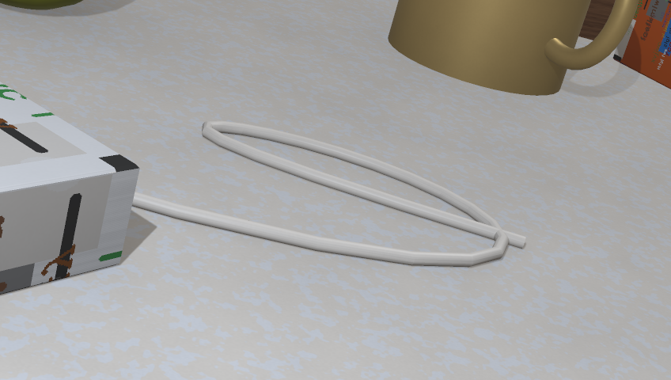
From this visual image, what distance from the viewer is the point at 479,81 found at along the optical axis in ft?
1.79

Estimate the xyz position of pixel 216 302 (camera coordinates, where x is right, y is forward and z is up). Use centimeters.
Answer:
(-2.9, 28.6, -2.8)

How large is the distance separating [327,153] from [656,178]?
0.520 ft

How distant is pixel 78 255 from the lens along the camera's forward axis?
0.909 feet

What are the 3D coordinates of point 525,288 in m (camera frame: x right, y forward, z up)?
(0.056, 0.343, -0.029)

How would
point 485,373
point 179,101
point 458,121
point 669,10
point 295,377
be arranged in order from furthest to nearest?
1. point 669,10
2. point 458,121
3. point 179,101
4. point 485,373
5. point 295,377

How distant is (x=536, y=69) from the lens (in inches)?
21.66

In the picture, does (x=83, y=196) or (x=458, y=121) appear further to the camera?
(x=458, y=121)

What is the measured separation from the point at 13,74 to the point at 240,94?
8.6cm

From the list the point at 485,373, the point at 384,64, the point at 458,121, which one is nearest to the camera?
the point at 485,373

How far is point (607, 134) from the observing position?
52.7cm

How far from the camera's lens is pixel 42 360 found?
0.24m

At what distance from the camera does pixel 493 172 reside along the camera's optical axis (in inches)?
17.09

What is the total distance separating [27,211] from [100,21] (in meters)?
0.24

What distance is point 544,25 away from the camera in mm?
540

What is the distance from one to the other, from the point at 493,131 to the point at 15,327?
274 mm

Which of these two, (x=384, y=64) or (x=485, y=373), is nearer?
(x=485, y=373)

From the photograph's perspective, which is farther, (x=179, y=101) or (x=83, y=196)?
(x=179, y=101)

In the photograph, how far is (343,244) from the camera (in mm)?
329

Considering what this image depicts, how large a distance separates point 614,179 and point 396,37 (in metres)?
0.15

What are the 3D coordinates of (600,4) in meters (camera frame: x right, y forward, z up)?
(0.805, 3.525, 0.564)

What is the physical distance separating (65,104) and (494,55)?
23.0 cm

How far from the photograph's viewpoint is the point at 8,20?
0.45 metres
